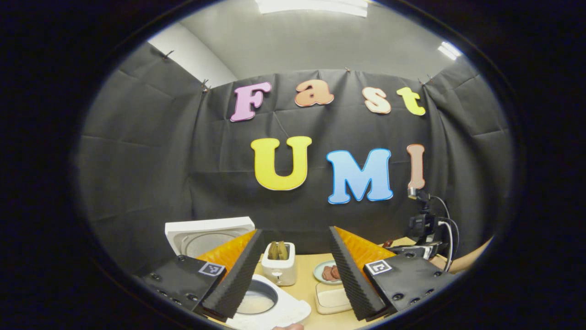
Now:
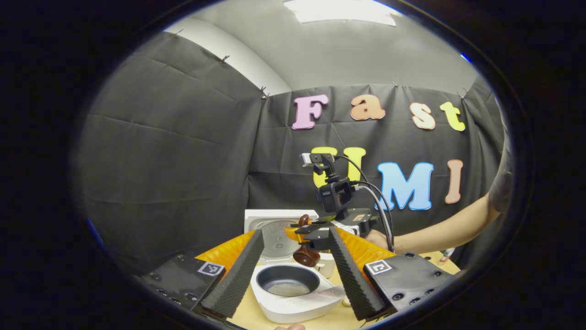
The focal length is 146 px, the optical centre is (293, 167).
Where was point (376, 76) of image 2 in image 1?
[329, 63]
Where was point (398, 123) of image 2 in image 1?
[349, 108]
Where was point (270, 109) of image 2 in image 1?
[209, 102]
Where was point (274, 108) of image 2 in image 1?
[213, 101]
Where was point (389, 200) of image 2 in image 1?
[344, 192]
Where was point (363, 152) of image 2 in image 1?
[309, 141]
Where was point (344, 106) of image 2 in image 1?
[289, 93]
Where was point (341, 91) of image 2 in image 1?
[286, 78]
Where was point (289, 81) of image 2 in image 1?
[236, 73]
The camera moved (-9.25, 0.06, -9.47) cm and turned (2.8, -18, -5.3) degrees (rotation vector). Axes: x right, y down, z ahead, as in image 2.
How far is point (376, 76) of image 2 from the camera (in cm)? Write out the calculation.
Same point in image 1: (329, 63)
Lens distortion: too large to triangulate
Depth ~ 187.7 cm
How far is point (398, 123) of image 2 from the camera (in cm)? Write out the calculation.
Same point in image 1: (349, 108)
Lens distortion: too large to triangulate
Depth ~ 75.8 cm
